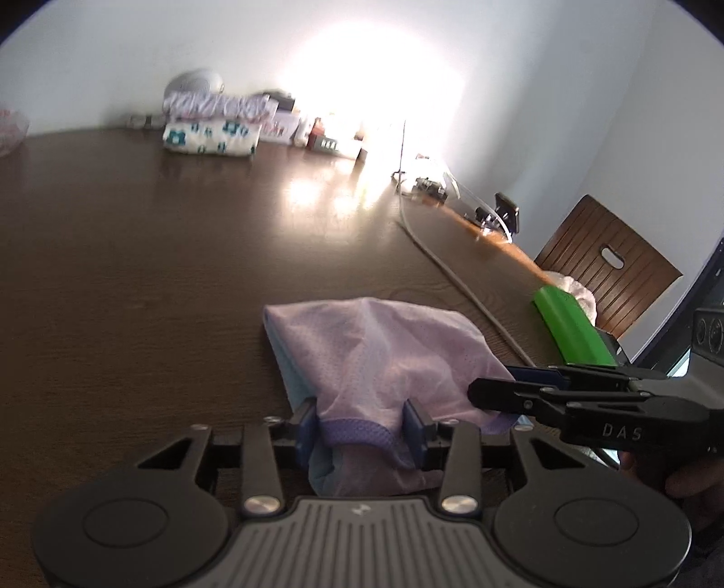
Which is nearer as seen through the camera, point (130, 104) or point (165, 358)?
point (165, 358)

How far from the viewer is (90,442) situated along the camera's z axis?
109mm

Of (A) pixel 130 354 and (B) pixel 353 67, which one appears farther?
(B) pixel 353 67

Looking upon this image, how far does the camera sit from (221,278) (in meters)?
0.226

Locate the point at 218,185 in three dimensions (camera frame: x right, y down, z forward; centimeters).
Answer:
(-16.8, -16.4, 34.1)

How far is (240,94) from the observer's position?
1.728 ft

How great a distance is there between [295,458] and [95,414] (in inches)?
4.37

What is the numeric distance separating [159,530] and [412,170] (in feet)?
2.336

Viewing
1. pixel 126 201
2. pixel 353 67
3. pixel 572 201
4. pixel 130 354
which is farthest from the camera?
pixel 572 201

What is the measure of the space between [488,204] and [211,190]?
0.862 meters

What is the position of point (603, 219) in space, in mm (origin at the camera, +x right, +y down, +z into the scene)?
(682, -305, 741)

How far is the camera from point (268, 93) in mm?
522

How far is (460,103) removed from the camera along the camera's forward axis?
0.689 m

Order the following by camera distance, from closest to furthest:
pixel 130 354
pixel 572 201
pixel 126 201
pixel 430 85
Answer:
1. pixel 130 354
2. pixel 126 201
3. pixel 430 85
4. pixel 572 201

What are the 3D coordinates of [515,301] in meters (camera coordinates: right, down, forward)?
(0.180, -0.030, 0.371)

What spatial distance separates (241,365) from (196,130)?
0.390 metres

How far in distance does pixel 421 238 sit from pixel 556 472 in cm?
37.3

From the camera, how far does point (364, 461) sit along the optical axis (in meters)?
0.129

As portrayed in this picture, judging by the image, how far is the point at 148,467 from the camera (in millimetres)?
69

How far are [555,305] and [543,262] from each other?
62.2 centimetres

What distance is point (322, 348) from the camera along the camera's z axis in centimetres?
15.9

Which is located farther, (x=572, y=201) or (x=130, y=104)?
(x=572, y=201)

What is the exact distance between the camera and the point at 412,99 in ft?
2.142
